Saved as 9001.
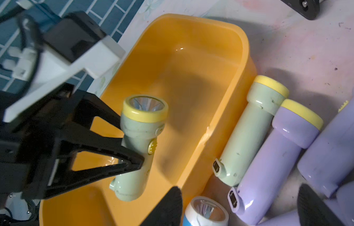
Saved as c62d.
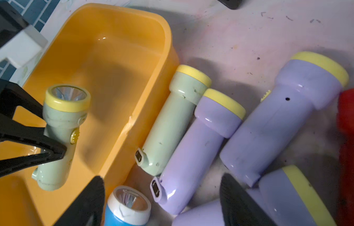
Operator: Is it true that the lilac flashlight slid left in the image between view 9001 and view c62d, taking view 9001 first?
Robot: Yes
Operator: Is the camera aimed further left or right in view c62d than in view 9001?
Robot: Right
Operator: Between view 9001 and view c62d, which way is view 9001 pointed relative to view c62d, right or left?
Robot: Left
